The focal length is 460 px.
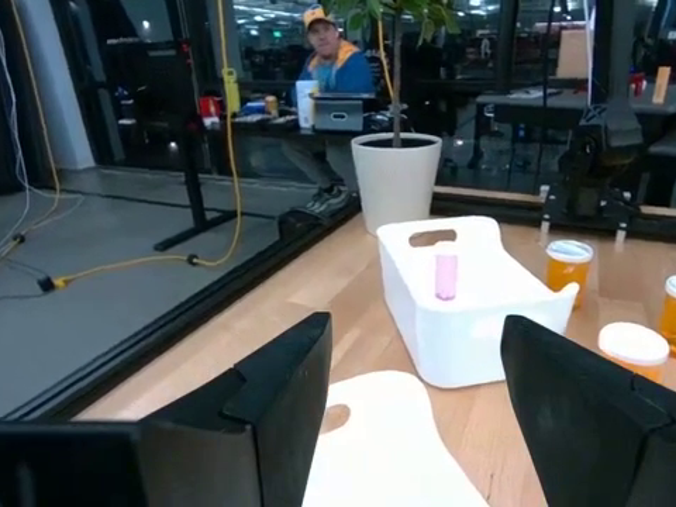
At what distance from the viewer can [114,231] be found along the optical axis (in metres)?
3.248

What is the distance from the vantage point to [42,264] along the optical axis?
2811 millimetres

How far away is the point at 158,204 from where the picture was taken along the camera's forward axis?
375.3 centimetres

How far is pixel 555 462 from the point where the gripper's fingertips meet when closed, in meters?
0.040

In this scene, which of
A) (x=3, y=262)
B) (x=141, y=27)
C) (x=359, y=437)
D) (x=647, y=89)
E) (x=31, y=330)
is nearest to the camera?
(x=359, y=437)

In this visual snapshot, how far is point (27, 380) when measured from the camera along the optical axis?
1.796 metres

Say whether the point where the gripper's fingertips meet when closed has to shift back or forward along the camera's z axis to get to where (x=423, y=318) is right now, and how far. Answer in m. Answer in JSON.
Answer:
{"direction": "forward", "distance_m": 0.241}

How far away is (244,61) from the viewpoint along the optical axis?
12.153 feet

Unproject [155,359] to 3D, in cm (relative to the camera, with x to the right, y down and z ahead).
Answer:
(-16.8, 9.9, 43.8)

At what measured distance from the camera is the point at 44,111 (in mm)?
4181

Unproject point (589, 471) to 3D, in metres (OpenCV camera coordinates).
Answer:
(0.039, 0.034, 0.066)

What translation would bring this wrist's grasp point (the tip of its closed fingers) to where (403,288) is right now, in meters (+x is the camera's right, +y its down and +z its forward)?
(0.037, 0.009, 0.281)

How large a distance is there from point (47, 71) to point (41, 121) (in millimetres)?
427

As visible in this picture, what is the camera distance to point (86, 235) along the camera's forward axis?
3.193 meters

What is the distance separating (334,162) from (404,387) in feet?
7.419

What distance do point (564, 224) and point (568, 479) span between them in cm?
69.3

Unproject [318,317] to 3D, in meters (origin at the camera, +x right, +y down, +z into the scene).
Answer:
(-0.004, 0.014, 0.103)

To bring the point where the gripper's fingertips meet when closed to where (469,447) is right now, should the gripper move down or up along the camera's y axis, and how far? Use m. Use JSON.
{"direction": "down", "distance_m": 0.119}

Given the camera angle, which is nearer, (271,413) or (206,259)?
(271,413)

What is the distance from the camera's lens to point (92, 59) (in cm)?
406.1

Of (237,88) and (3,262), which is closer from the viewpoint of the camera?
(237,88)

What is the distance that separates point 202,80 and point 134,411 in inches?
104.90

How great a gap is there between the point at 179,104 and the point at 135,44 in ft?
1.478

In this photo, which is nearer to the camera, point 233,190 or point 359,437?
point 359,437

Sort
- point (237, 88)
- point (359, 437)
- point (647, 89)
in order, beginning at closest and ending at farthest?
point (359, 437)
point (647, 89)
point (237, 88)

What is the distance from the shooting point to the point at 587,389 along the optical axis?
0.066 metres

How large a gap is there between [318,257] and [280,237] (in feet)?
0.400
